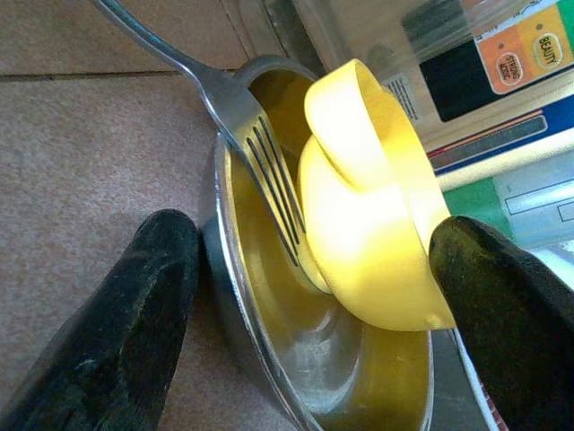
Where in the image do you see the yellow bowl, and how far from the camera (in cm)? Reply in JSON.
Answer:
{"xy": [378, 242], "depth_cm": 11.4}

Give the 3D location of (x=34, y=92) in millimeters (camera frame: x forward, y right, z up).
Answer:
(90, -64, 31)

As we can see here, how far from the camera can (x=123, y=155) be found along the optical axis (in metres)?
0.11

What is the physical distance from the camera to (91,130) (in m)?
0.10

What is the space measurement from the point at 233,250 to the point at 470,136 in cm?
20.2

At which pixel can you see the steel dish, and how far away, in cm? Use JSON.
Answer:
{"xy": [269, 360], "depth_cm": 7.9}

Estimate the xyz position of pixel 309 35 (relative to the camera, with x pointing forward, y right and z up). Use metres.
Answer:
(0.200, 0.012, 0.101)

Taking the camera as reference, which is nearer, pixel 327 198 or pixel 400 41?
pixel 327 198

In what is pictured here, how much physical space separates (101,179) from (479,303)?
3.92 inches

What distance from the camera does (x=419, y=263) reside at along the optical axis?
110mm

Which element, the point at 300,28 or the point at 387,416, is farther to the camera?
the point at 300,28

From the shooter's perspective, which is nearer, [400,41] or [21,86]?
[21,86]

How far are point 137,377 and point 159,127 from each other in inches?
3.28

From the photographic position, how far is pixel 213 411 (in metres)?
0.11

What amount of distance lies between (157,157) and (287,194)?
0.144 feet

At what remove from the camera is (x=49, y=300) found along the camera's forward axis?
0.08 m

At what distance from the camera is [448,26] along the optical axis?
8.15 inches

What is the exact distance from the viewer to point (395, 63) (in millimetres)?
225

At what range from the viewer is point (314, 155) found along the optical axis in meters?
0.12
